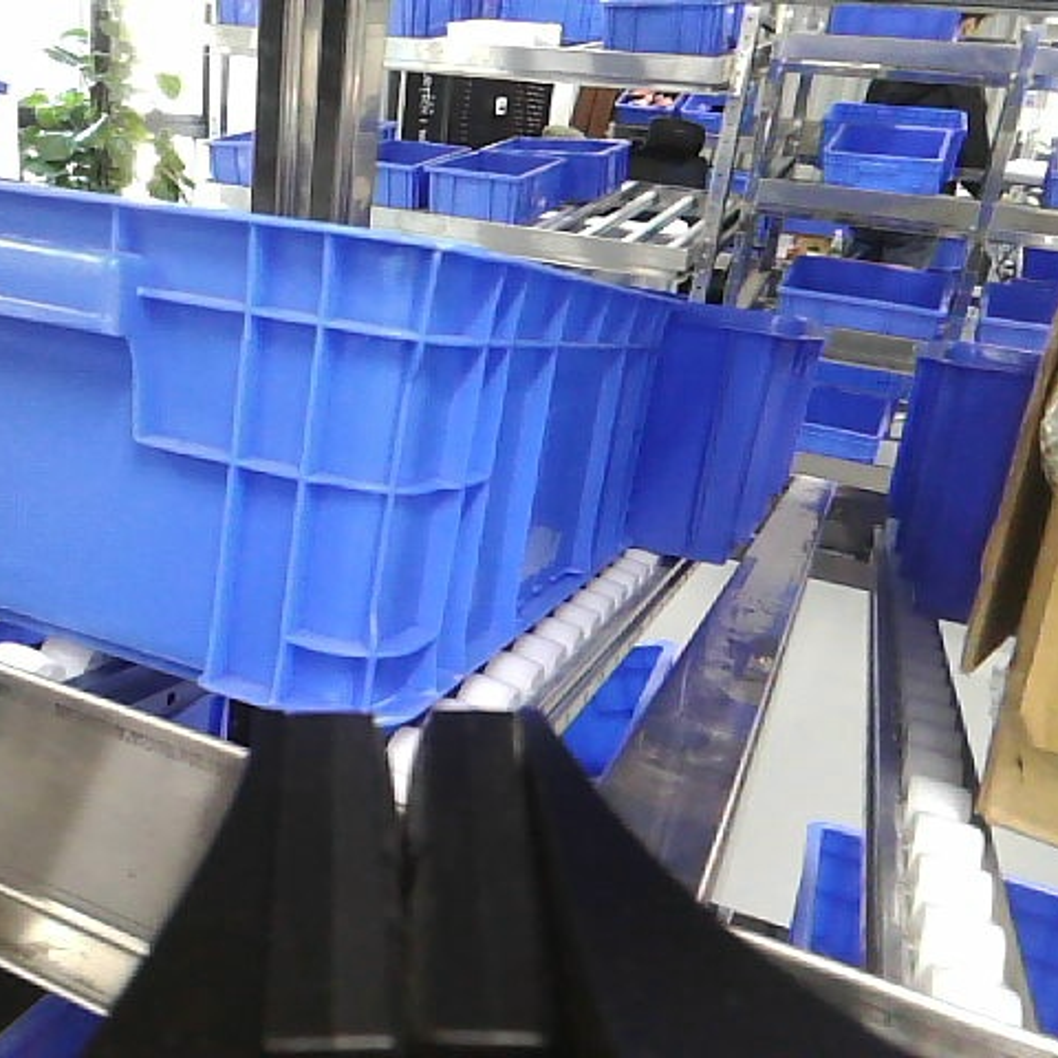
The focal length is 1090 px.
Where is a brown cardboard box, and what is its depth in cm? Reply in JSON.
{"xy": [1045, 556], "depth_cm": 39.8}
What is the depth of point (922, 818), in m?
0.411
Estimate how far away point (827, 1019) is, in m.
0.065
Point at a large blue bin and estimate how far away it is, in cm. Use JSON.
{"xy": [970, 391], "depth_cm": 67.4}
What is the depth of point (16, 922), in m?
0.381
